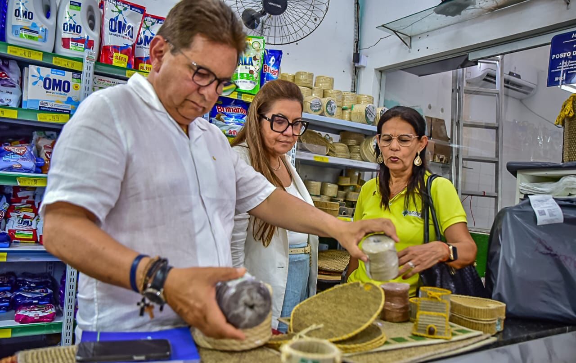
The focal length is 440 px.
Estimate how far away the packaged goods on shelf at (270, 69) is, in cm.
330.1
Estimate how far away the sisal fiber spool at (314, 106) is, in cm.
373.8
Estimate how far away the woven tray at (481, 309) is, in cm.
142.3
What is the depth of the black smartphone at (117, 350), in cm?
91.5
